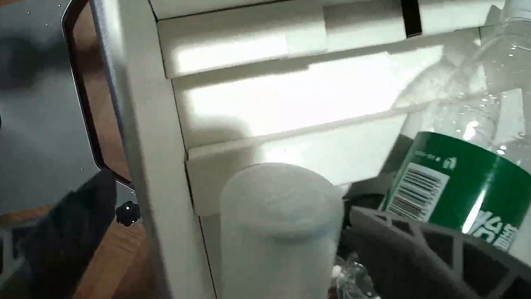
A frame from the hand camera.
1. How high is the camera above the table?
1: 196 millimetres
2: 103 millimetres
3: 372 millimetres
1
